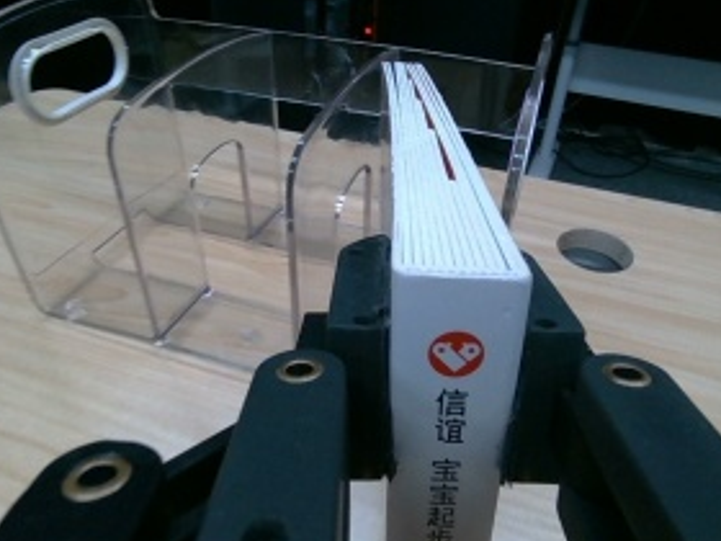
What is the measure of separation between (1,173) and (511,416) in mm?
279

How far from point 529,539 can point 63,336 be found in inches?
9.92

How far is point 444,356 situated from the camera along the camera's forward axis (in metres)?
0.07

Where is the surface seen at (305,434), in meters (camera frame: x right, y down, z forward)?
(-0.006, 0.018, 0.061)

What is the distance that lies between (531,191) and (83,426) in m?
0.33

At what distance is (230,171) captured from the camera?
1.472 feet

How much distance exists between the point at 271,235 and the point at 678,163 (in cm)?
179.7

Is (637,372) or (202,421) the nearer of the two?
(637,372)

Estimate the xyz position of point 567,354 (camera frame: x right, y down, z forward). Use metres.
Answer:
(0.029, 0.012, 0.076)

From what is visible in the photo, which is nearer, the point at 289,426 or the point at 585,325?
the point at 289,426

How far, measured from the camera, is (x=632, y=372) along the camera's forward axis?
7.2 centimetres

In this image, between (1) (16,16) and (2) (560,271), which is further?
(2) (560,271)

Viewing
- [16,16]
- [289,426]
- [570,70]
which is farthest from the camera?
[570,70]

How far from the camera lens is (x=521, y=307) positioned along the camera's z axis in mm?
70

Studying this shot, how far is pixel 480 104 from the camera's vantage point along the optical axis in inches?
11.59

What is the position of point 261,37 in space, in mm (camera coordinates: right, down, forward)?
(-55, -131, 315)

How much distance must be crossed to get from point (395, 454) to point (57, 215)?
29.0 cm

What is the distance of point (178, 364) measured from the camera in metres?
0.29

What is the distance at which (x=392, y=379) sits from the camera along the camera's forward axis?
76 millimetres

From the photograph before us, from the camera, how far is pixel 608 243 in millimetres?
381

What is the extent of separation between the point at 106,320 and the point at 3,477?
0.307ft

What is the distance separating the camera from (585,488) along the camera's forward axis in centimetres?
7.1

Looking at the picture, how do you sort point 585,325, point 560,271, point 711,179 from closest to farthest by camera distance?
point 585,325, point 560,271, point 711,179
